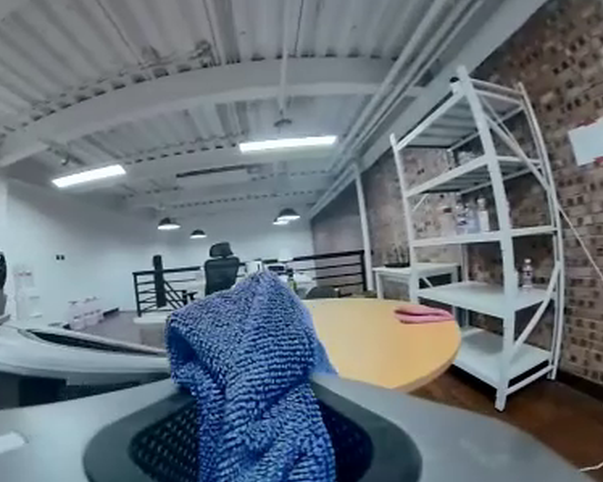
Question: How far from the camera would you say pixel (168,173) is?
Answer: ~3.82 m

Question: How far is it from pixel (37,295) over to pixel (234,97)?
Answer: ~4.12 m

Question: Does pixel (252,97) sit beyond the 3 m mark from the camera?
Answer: no

